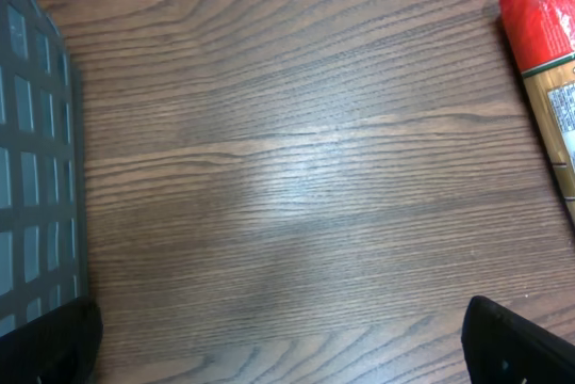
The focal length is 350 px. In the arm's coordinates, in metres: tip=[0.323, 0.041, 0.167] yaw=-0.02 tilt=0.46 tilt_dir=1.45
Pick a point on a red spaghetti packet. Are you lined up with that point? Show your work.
Red spaghetti packet: pixel (553, 27)
Spot straight below the gripper: (264, 237)
Gap right in the picture ≈ 0.203 m
Gap up in the picture ≈ 0.155 m
Picture right, in the arm's axes = (cos(yaw), sin(yaw)) = (cos(-0.02), sin(-0.02)) = (1.000, -0.020)
Picture up, in the arm's axes = (-sin(yaw), cos(yaw)) = (0.020, 1.000)
Move = gap right × picture right + gap up × picture up = 0.203 × (1.000, -0.020) + 0.155 × (0.020, 1.000) = (0.206, 0.151) m
New position = tip + move = (0.323, 0.041) + (0.206, 0.151) = (0.529, 0.192) m
Distance to move = √(0.206² + 0.151²) = 0.255 m
Lined up (within 0.02 m)? 0.255 ≥ 0.02, so no
